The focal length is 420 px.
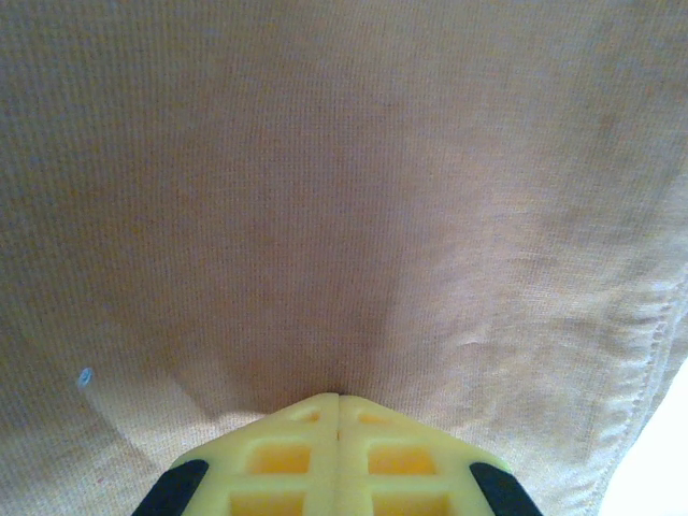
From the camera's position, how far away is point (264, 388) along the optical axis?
9.7cm

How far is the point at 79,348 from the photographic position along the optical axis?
0.278ft

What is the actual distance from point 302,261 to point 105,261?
0.038m

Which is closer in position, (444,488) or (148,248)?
(444,488)

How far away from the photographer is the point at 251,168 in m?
0.082

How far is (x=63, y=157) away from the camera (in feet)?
0.244

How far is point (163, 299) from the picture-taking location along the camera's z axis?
86 millimetres

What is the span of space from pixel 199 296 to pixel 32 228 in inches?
1.27

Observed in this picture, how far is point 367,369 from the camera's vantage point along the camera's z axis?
9.8 cm

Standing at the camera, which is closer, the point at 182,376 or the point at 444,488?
the point at 444,488

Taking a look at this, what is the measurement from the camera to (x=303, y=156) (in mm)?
83

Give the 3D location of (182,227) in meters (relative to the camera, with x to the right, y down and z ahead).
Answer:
(-0.030, -0.007, 0.083)

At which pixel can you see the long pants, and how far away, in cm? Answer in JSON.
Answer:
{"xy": [323, 194], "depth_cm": 8.6}

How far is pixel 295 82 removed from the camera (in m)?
0.078

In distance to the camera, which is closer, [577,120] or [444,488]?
[444,488]

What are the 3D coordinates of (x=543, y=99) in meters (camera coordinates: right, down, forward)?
(0.045, -0.035, 0.091)

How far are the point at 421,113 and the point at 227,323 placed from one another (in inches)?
2.34

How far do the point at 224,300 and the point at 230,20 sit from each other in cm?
5.3
